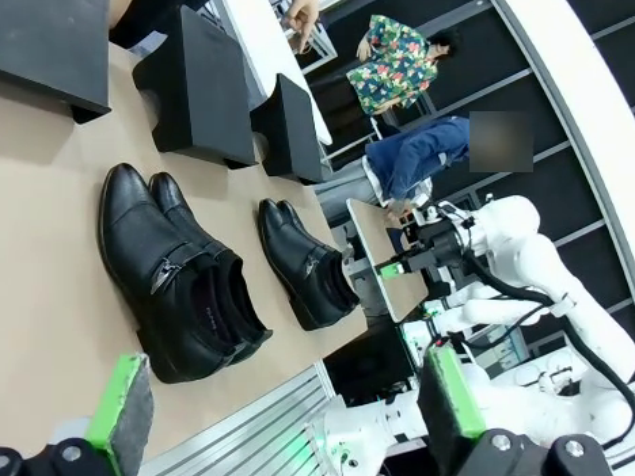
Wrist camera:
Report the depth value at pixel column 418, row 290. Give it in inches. about 110.8in
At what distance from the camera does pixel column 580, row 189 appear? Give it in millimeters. about 4432mm
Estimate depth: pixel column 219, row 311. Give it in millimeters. about 535mm
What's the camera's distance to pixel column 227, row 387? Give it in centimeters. about 62.8cm
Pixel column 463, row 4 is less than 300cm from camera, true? no
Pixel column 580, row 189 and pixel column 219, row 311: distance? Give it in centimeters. about 479.6cm
